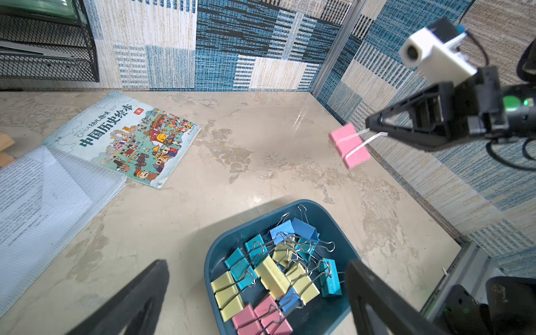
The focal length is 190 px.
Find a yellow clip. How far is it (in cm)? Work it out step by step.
Position in the image: (274, 280)
Endpoints: (262, 284), (281, 271)
Span in the image = √((281 − 262)² + (284 − 271)²) = 23 px
Physical span ≈ 3.5 cm
Depth = focal length × physical span / span in the image = 190 × 3.5 / 23 = 28.9 cm
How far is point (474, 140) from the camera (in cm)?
19.4
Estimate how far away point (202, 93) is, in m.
0.58
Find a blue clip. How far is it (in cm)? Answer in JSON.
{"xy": [330, 284], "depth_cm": 31.6}
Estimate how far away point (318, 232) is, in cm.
37.0
